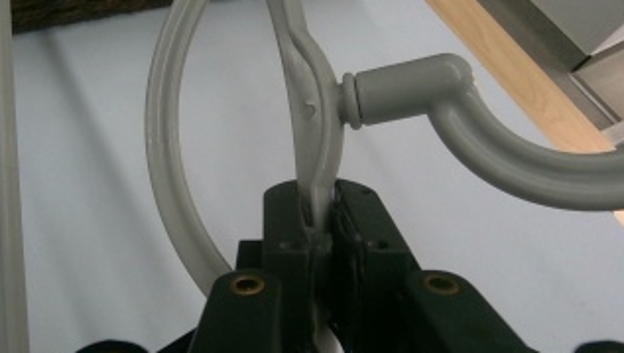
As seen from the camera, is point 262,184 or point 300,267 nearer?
point 300,267

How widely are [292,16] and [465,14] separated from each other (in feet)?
1.452

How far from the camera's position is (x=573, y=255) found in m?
0.329

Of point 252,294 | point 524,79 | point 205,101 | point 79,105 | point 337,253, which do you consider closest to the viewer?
point 252,294

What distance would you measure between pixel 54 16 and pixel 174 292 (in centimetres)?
20.5

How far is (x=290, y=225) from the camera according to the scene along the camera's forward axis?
0.082 meters

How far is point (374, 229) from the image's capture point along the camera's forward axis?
3.18 inches

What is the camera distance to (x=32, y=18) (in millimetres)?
274

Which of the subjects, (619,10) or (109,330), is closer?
(109,330)

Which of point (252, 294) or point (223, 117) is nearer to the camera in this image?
point (252, 294)

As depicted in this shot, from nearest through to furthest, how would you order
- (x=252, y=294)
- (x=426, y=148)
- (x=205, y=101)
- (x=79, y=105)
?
(x=252, y=294) < (x=79, y=105) < (x=205, y=101) < (x=426, y=148)

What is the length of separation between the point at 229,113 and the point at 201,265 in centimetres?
22.4

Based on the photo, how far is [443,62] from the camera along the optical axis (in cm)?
8.7

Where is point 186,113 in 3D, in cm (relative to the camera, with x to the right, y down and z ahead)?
(-8.7, -4.3, 29.0)

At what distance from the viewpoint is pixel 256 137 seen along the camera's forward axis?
11.73 inches

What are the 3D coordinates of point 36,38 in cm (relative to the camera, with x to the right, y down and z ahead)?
(-18.9, -9.5, 28.3)

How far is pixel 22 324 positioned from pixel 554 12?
1828 millimetres

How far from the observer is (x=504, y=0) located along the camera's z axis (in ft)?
5.440

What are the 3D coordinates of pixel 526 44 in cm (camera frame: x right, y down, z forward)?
(78.4, -48.3, 164.5)

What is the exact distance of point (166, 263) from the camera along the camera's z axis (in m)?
0.236

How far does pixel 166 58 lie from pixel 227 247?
0.570 ft

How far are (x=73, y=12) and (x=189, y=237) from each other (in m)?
0.272

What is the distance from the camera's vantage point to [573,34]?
1.567 m
